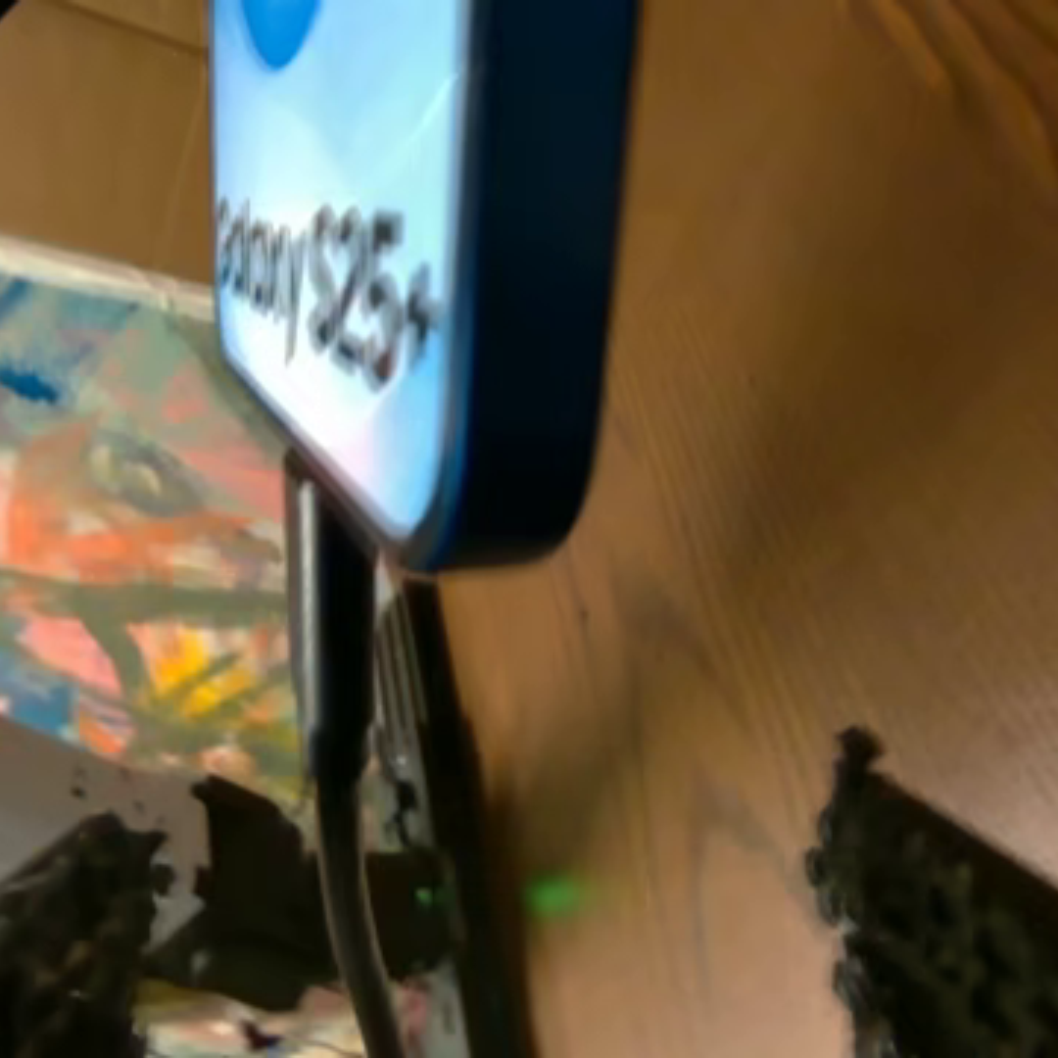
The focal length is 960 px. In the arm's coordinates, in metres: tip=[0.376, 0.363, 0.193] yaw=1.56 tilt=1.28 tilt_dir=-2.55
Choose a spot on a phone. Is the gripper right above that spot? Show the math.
Phone: pixel (451, 251)
Going straight down, the gripper lands: right of the picture
Gap right in the picture ≈ 0.063 m, ignoring height (the point only appears left of the landing spot because of the viewpoint)
Gap up in the picture ≈ 0.015 m
Picture right, in the arm's axes = (cos(yaw), sin(yaw)) = (cos(1.56), sin(1.56)) = (0.011, 1.000)
Picture up, in the arm's axes = (-sin(yaw), cos(yaw)) = (-1.000, 0.011)
Move = gap right × picture right + gap up × picture up = 0.063 × (0.011, 1.000) + 0.015 × (-1.000, 0.011) = (-0.014, 0.063) m
Target = tip + move = (0.376, 0.363) + (-0.014, 0.063) = (0.362, 0.426) m
Distance to move = √((-0.014)² + 0.063²) = 0.065 m
Lined up (within 0.02 m)? 0.065 ≥ 0.02, so no
